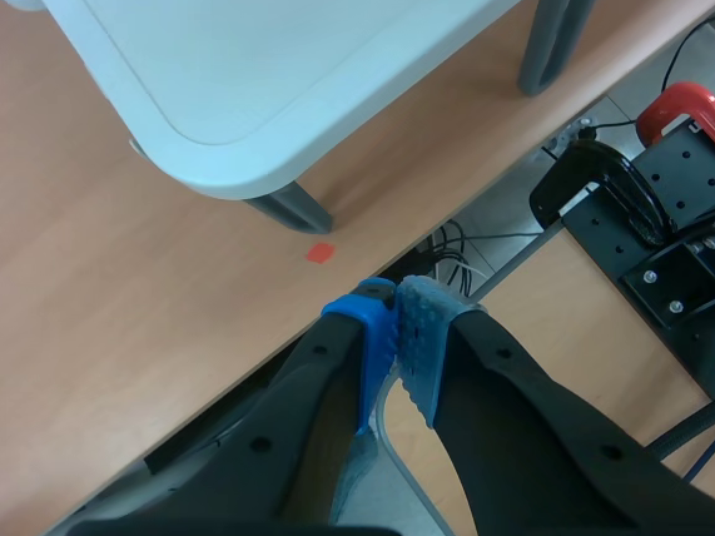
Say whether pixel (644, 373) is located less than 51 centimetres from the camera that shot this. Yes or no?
Yes
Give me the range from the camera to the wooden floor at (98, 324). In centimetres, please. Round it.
51 centimetres
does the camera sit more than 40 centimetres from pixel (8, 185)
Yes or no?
Yes
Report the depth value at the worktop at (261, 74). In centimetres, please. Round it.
26 centimetres
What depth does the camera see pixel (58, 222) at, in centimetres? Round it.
53 centimetres
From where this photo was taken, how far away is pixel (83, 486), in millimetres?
498 millimetres
